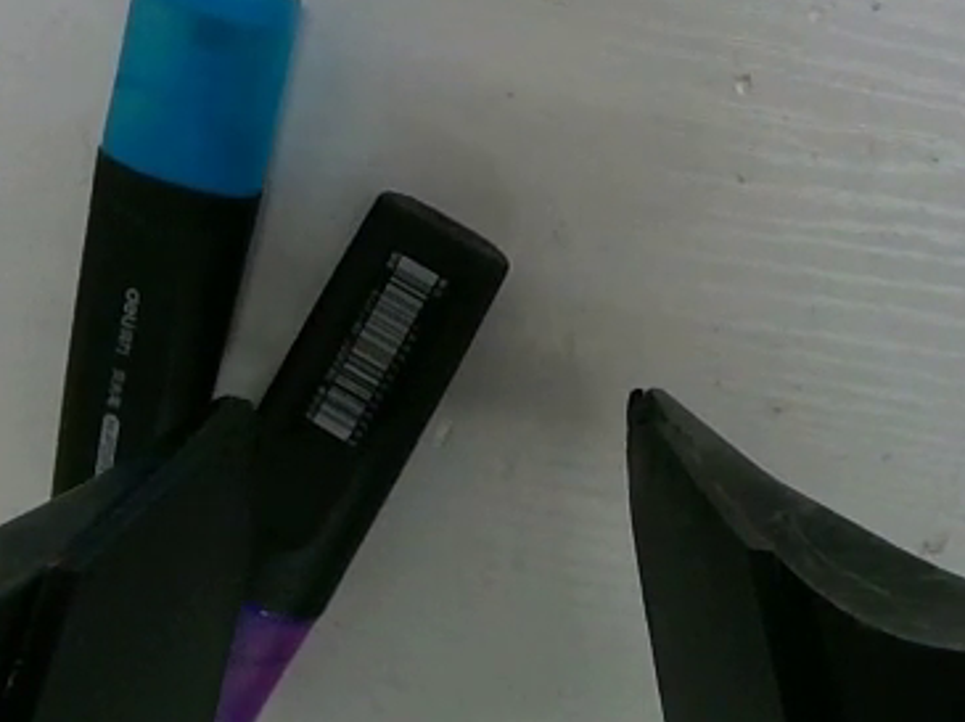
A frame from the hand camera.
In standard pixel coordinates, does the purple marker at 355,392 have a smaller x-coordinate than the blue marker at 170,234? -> No.
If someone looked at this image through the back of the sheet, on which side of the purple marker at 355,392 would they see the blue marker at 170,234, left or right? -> Right.
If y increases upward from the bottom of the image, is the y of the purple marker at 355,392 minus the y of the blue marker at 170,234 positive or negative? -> Negative.
